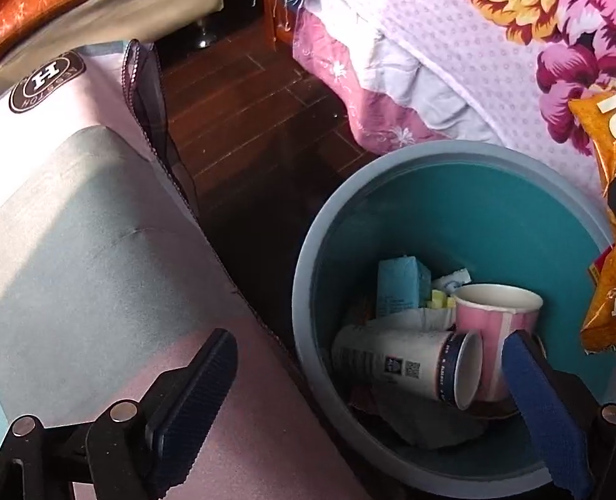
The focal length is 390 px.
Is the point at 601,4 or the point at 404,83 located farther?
the point at 404,83

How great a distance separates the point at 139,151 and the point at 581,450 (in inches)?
11.48

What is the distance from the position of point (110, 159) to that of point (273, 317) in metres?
0.502

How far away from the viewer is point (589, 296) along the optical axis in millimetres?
238

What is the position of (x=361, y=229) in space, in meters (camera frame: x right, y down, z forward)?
(0.038, -0.015, 0.272)

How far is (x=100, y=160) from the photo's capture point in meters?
0.199

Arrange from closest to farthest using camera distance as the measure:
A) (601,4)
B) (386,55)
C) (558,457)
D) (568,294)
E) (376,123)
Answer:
(558,457)
(601,4)
(568,294)
(386,55)
(376,123)

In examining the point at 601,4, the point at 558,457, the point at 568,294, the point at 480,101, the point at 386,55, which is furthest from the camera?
the point at 386,55

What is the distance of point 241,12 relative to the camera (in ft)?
3.468

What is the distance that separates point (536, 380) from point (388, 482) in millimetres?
153

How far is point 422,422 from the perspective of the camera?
28.6 cm

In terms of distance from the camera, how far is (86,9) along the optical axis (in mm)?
624

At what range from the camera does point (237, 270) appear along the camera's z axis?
2.330ft

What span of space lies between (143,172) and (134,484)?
214 millimetres

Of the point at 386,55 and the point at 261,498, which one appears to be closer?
the point at 261,498

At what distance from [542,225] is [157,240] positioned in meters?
0.274

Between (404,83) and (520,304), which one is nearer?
(520,304)

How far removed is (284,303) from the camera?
681 millimetres

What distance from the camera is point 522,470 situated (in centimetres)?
16.6

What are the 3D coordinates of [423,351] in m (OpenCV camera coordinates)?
(0.080, 0.073, 0.257)

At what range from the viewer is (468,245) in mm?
345

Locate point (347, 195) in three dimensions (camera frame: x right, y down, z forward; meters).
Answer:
(0.024, -0.034, 0.237)
